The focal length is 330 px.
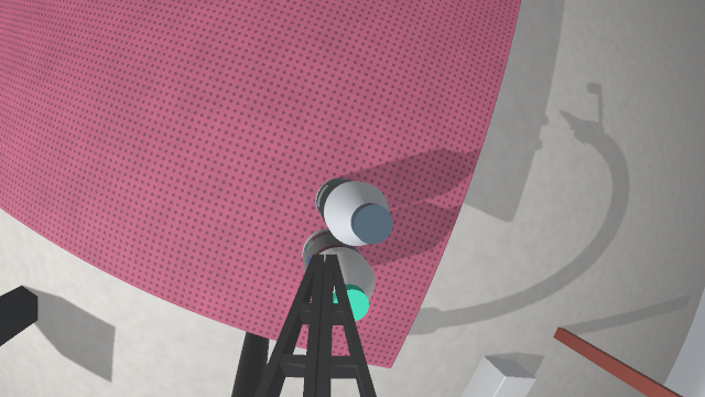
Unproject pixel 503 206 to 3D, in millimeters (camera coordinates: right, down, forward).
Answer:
(679, 37, 1354)

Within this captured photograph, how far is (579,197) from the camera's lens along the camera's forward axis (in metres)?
1.451

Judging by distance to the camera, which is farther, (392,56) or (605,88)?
(605,88)

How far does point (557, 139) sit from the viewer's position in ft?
4.557

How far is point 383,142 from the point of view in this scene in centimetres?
43.0

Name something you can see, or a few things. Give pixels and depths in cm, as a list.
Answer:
- bottle (349, 266): 29.4 cm

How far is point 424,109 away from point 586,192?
1.561m

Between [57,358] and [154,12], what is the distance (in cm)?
174.8

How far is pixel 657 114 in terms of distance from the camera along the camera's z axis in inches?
62.37

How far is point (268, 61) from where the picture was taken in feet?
1.286

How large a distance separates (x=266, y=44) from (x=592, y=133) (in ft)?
5.865

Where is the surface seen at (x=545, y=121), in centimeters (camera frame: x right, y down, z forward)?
(94.2, -37.3, 136.6)

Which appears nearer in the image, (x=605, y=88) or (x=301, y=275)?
(x=301, y=275)

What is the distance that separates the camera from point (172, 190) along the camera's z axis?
0.384m

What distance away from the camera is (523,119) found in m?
1.339

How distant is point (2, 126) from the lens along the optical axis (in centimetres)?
30.8

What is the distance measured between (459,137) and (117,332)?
59.29 inches

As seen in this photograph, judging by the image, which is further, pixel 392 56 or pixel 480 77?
pixel 480 77
